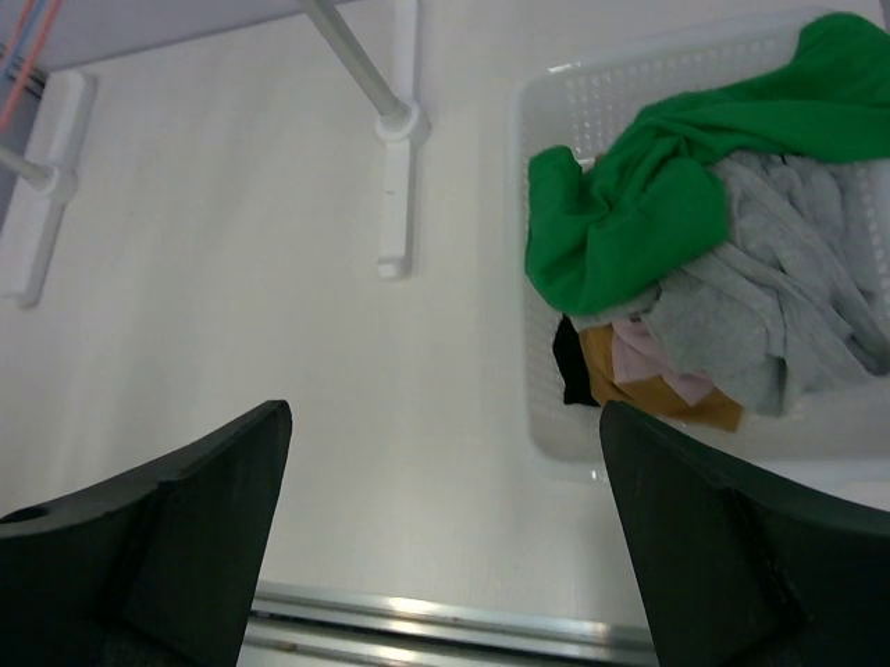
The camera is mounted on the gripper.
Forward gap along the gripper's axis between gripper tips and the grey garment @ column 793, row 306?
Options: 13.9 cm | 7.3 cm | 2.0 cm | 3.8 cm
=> 13.9 cm
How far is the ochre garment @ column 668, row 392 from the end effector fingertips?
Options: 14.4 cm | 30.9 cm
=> 30.9 cm
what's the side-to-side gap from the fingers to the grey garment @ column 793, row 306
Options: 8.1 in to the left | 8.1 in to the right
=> 8.1 in to the right
